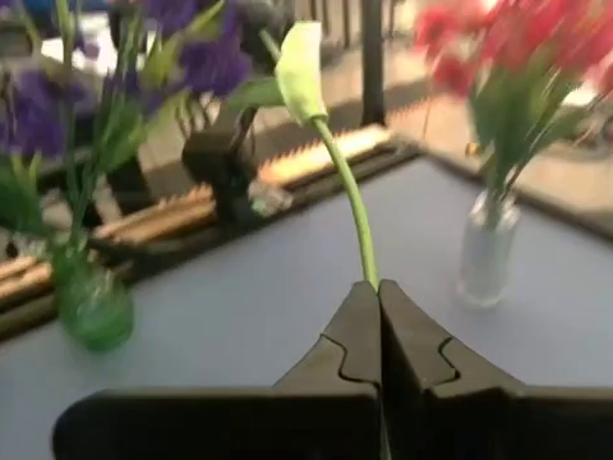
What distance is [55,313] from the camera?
0.532 meters

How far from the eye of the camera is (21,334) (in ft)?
1.685

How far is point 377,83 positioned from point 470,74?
2550 millimetres

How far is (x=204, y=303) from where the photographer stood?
525 millimetres

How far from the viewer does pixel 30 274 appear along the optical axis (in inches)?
23.14

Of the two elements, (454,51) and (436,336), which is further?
(454,51)

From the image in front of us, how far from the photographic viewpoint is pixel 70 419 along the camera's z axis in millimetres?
36

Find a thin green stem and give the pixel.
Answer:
(353, 203)

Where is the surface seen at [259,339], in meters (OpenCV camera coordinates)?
(-0.051, 0.123, 0.469)

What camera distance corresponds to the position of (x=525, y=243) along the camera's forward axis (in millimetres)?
548

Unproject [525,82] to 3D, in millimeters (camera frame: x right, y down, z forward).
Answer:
(157, -106, 283)

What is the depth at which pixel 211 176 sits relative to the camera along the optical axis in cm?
59.8

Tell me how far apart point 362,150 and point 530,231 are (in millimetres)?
347

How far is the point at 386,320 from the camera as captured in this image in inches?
3.19

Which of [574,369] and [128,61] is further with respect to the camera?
[574,369]

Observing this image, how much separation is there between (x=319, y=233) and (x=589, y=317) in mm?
360

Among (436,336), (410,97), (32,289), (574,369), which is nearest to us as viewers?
(436,336)

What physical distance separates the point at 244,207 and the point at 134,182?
13.73 inches

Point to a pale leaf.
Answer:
(300, 67)
